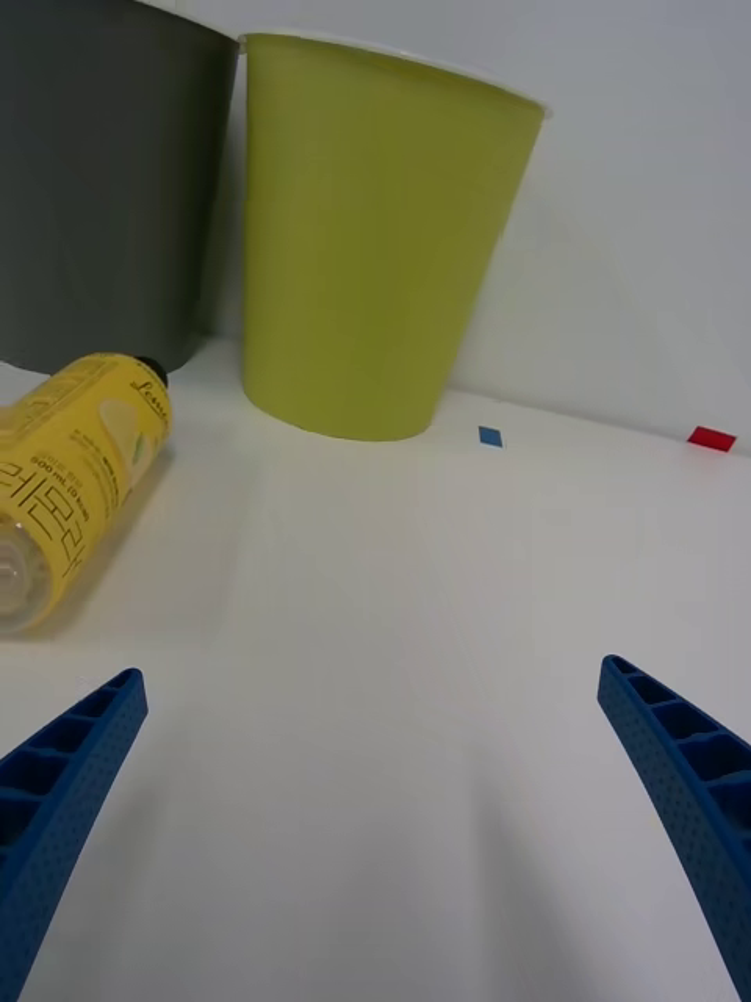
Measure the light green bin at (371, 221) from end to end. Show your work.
Actual span ≈ 22.7 cm
Edges: (292, 421), (400, 58)
Span in the image = sqrt((400 - 292)^2 + (421 - 58)^2) = 379 px
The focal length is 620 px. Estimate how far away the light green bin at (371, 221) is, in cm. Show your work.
Depth = focal length * actual span / span in the image = 620 * 22.7 / 379 = 37.1 cm
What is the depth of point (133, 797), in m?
0.185
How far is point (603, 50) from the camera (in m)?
0.462
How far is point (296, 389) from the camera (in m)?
0.432
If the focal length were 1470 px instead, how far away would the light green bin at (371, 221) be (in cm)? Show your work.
Depth = focal length * actual span / span in the image = 1470 * 22.7 / 379 = 88.0 cm
